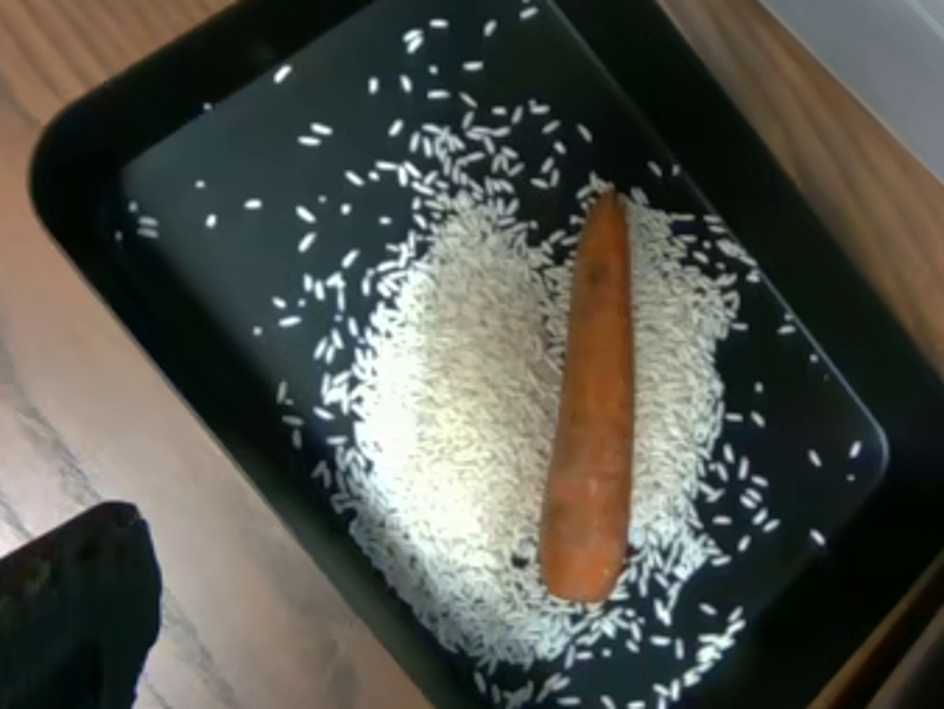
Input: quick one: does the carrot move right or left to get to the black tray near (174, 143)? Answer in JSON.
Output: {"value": "left"}
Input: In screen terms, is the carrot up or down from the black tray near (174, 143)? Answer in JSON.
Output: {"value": "down"}
